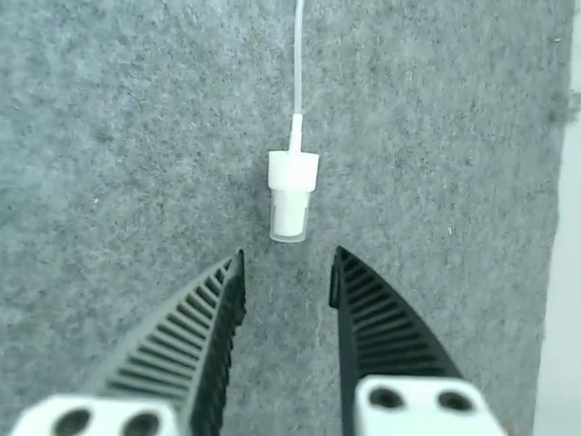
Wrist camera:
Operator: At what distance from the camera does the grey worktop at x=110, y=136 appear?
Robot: 169 mm
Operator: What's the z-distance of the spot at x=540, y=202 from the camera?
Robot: 343 mm
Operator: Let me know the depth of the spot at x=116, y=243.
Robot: 175 mm
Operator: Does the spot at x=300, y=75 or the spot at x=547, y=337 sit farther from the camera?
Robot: The spot at x=547, y=337
